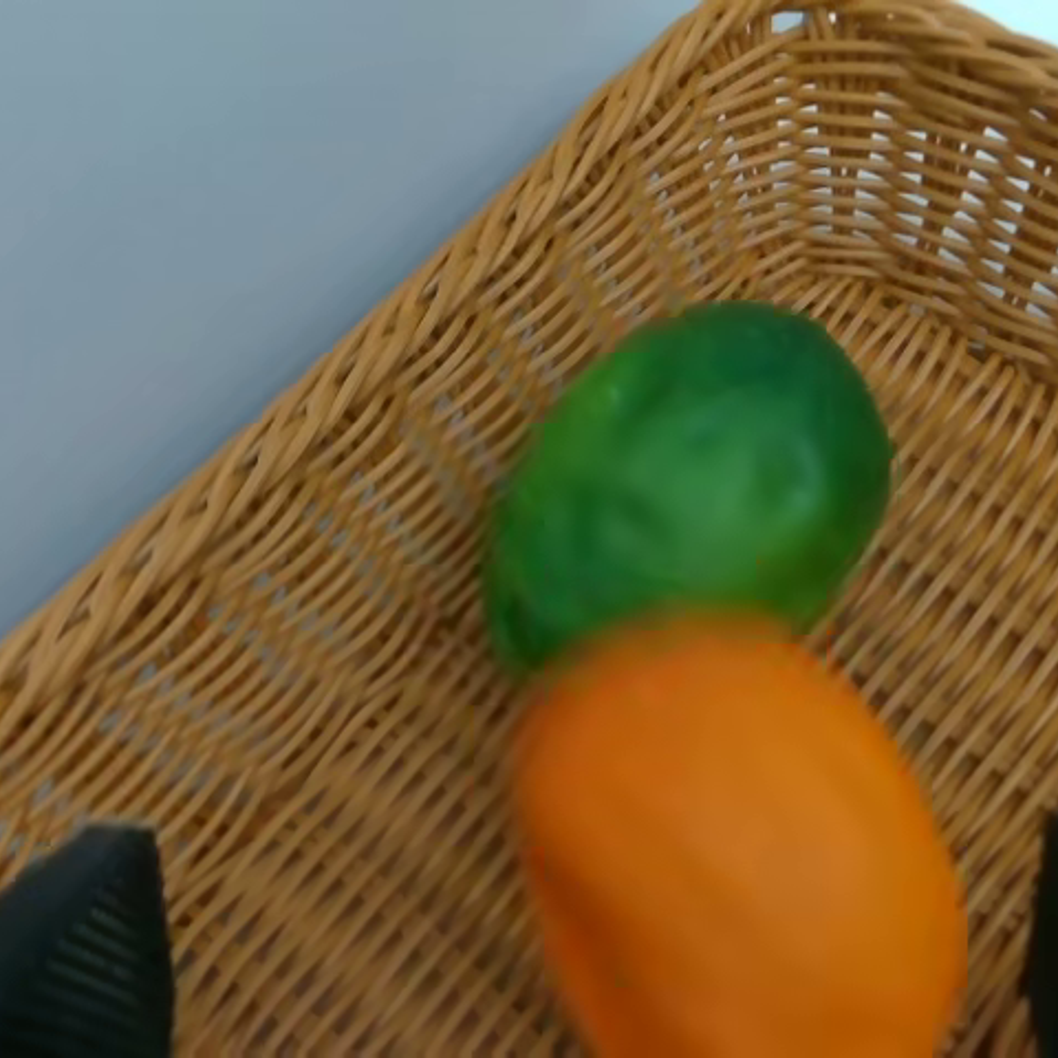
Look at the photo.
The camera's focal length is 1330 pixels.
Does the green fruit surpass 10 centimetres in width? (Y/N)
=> N
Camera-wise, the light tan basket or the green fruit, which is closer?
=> The green fruit
